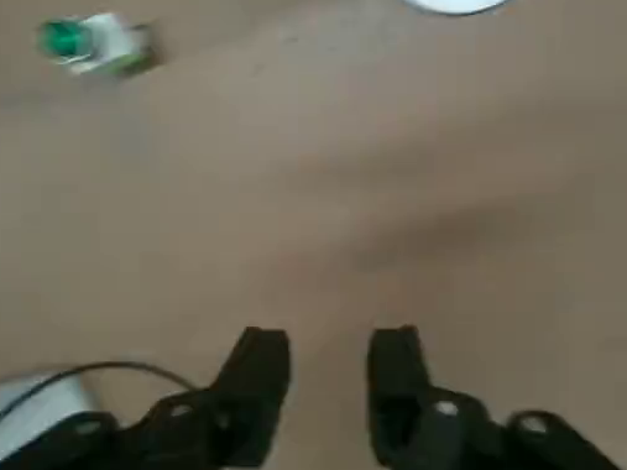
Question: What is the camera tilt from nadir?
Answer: 19°

